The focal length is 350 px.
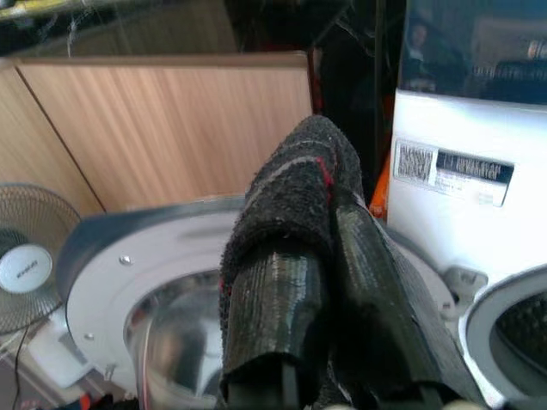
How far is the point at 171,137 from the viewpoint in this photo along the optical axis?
746 mm

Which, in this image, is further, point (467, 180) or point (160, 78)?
point (160, 78)

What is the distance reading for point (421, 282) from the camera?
0.063 metres

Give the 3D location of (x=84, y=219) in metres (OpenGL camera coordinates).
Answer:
(-0.186, -0.014, -0.341)

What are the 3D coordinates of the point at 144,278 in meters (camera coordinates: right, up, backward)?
(-0.129, -0.074, -0.349)

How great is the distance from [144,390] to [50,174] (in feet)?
3.128

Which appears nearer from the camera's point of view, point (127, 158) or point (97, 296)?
point (97, 296)

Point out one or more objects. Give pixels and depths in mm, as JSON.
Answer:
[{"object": "dark sock", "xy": [293, 192], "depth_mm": 63}]

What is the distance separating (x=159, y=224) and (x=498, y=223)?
29.3 cm

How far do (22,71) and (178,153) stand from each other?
1.852 ft

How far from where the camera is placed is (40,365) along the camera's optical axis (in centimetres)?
94.1

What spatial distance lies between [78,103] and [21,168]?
0.313 metres

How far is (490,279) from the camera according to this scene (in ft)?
1.126

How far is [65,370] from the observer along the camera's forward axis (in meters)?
0.909

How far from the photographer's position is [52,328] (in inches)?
38.97

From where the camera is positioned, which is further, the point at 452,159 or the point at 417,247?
the point at 417,247

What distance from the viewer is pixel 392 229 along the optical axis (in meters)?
0.370

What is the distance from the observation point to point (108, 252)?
328 millimetres
